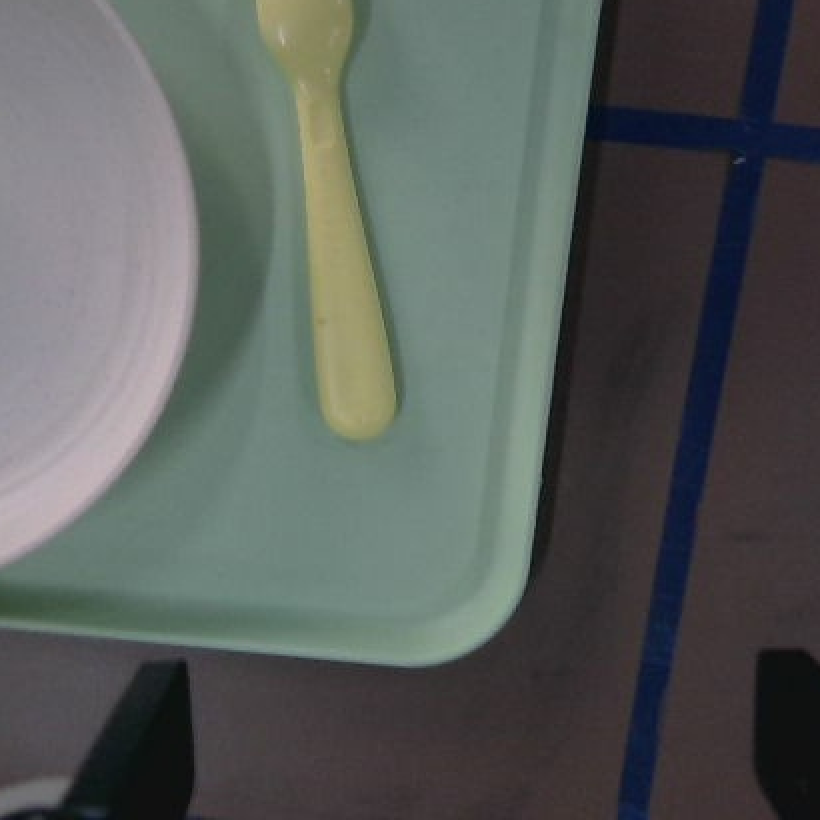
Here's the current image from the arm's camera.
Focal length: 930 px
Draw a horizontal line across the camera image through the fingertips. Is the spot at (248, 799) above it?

No.

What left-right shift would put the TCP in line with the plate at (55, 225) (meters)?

The left/right displacement of the plate at (55, 225) relative to the tool tip is 0.111 m to the left.

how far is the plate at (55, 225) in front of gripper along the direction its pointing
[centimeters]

The plate at (55, 225) lies ahead of the gripper tips, along the gripper axis, by 11.3 cm.

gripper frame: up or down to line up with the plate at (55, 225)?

In the gripper frame, pointing straight at the plate at (55, 225) requires the gripper to move up.

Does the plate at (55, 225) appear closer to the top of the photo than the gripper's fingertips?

Yes.

